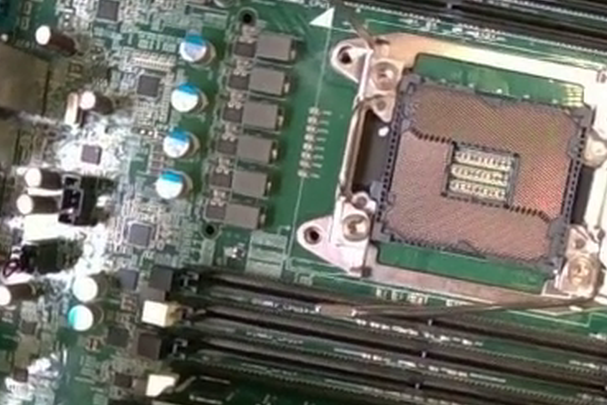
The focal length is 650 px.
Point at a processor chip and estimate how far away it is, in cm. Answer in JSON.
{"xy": [481, 183], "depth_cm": 20.2}
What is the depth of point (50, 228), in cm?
20.5
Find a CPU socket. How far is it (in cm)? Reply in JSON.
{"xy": [451, 168], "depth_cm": 20.1}
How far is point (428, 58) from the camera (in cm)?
19.9
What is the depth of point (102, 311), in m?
0.206
